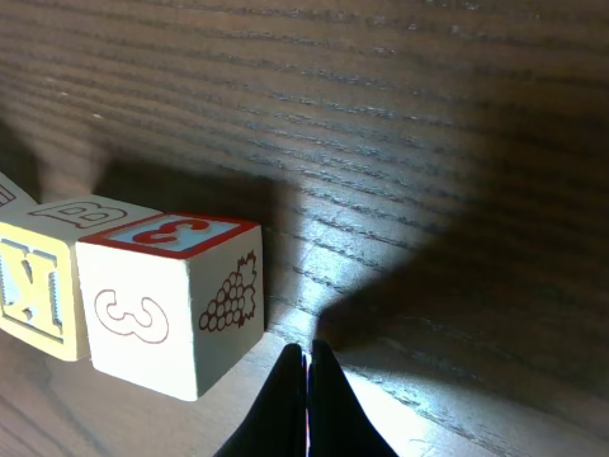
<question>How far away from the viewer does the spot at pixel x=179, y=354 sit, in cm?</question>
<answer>The depth is 8.0cm.</answer>
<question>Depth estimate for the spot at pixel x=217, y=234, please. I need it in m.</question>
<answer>That's 0.090m.</answer>
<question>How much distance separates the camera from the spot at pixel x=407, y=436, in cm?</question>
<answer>The depth is 9.9cm.</answer>
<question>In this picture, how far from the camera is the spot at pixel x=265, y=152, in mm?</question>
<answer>Its depth is about 96mm.</answer>
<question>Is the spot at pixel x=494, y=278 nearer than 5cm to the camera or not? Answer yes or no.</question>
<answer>no</answer>
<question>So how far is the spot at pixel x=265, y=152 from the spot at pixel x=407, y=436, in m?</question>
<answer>It comes to 0.075m.</answer>
